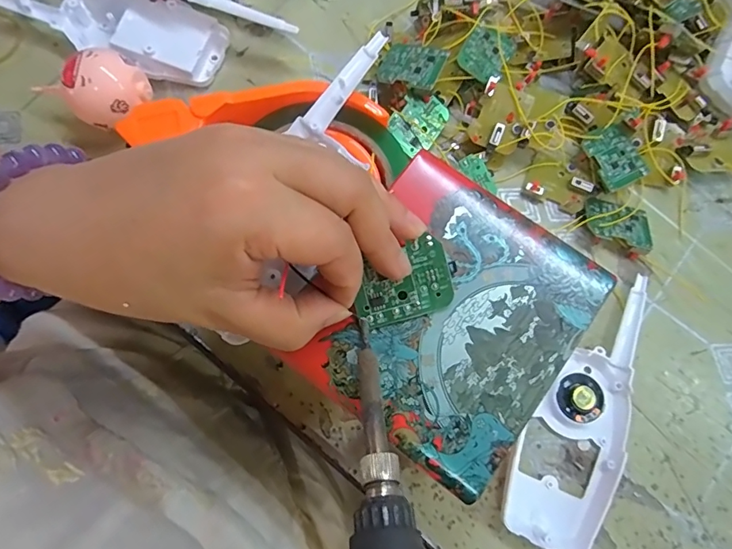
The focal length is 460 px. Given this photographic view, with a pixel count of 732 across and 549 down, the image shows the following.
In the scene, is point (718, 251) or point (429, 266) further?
point (718, 251)

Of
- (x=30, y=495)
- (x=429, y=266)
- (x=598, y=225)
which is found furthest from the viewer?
(x=598, y=225)

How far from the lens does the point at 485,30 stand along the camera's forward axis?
30.9 centimetres

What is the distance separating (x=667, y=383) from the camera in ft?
0.933

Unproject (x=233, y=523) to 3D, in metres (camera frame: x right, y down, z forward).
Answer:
(-0.084, 0.157, 0.291)

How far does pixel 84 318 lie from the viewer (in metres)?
0.393

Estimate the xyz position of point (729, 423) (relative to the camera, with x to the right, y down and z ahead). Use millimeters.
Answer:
(220, 90, 278)

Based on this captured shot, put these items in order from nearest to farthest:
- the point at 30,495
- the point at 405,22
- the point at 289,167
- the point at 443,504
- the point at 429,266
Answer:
the point at 289,167 → the point at 429,266 → the point at 30,495 → the point at 443,504 → the point at 405,22

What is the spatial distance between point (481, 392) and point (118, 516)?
0.196m

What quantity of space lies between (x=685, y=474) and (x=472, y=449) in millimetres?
177

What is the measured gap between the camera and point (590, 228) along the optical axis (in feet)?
0.960

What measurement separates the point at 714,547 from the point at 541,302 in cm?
19.9

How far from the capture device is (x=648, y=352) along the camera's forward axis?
29.0cm

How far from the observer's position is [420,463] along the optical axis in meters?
0.186

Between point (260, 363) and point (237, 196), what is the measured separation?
172 millimetres

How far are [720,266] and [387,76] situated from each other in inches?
9.91

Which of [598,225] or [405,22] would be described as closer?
[598,225]

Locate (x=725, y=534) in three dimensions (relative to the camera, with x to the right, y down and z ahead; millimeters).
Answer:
(207, 149, 264)

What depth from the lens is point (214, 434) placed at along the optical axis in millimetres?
346

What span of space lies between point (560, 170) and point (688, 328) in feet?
0.425

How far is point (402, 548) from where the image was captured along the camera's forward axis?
0.440 feet

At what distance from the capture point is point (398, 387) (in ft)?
0.626

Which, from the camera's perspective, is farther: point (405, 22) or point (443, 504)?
point (405, 22)
